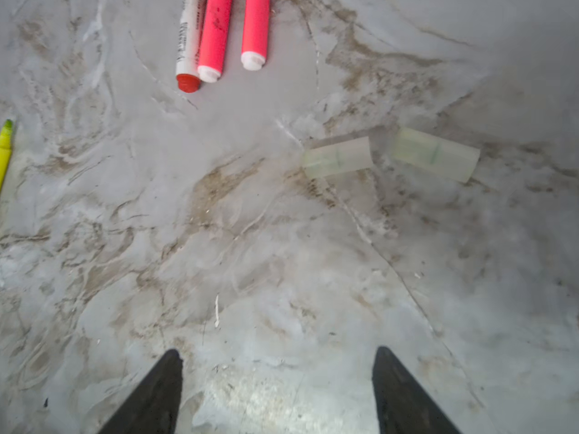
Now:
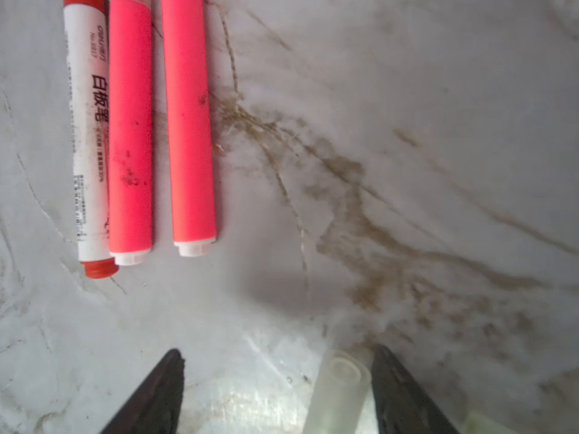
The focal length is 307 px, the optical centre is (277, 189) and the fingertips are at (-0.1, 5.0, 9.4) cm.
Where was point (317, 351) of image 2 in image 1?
[319, 120]
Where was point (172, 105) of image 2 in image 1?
out of view
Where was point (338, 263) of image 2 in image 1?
[337, 67]
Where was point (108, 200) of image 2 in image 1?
[200, 39]
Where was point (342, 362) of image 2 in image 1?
[334, 124]
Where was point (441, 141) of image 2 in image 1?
out of view
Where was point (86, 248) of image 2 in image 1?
[182, 65]
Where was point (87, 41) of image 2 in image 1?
out of view
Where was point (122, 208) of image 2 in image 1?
[210, 40]
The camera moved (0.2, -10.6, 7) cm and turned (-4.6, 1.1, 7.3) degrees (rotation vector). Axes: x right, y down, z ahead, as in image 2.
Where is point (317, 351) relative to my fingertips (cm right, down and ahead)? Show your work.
Match in image 1: (319, 120)
Lens distortion: small
Corrected for the turn = (319, 120) rotated by (4.6, -1.1, -7.3) degrees = (303, 89)
Parallax in y = 89 - 351 = -262 px
Pixels from centre = 89 - 189 = -100 px
Depth = (focal length × move down - pixels from centre × move ahead) / parallax = (307 × (-10.6) - (-100) × 7) / (-262) = (-3254.2 - (-700)) / (-262) = -2554.2 / (-262) = 9.7 cm
Right of the camera ≈ 1.3 cm
Down from the camera ≈ 4.8 cm
Offset = (right, down, depth) - fingertips = (1.3, 4.8, 9.7) - (-0.1, 5.0, 9.4) = (1.4, -0.2, 0.3) cm
Would the fingertips close on that exact spot? yes
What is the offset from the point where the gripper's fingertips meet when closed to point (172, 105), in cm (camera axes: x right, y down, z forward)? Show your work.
Match in image 1: out of view, so can't triangulate
Depth ≈ 10.9 cm
Right of the camera ≈ -3.7 cm
Down from the camera ≈ -2.8 cm
Offset = (right, down, depth) - fingertips = (-3.7, -2.8, 10.9) - (-0.1, 5.0, 9.4) = (-3.6, -7.8, 1.5) cm
Would the fingertips close on that exact spot? no
